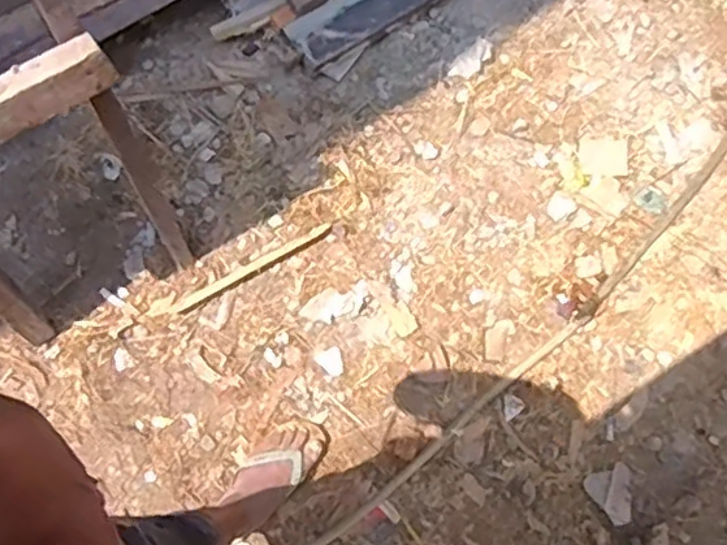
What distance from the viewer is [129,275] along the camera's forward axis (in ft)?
5.020

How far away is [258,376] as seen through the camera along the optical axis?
1.499 metres

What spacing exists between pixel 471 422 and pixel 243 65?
89.1 cm

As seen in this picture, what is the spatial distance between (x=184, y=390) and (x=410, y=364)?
0.458 meters

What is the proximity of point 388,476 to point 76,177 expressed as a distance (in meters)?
0.888

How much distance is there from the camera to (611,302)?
1.548m

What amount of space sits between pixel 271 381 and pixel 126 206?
0.474 metres

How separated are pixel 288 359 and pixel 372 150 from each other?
47.6cm

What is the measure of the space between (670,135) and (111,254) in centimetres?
122.6

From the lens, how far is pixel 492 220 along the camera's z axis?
62.00 inches

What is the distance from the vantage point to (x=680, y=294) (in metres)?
1.560

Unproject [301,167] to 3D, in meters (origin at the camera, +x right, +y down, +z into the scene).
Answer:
(-0.131, -0.222, 1.570)

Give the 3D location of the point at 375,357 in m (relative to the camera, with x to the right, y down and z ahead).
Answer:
(0.024, 0.171, 1.507)

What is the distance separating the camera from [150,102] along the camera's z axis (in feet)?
5.206

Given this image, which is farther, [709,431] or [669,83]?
[669,83]

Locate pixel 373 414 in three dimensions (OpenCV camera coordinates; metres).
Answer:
(0.021, 0.283, 1.484)

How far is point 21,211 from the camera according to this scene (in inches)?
61.09

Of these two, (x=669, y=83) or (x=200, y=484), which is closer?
(x=200, y=484)

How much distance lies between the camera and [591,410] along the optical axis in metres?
1.500

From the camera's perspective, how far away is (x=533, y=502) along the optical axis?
1457mm
